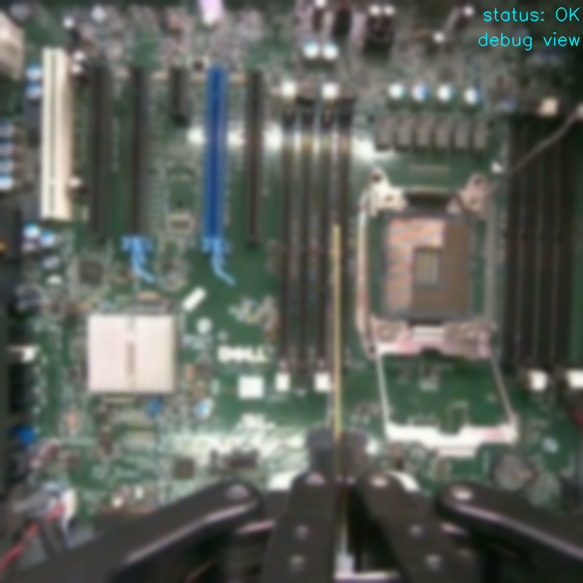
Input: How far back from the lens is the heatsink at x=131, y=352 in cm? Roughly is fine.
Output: 26 cm.
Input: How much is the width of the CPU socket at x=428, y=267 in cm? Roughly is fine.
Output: 8 cm.
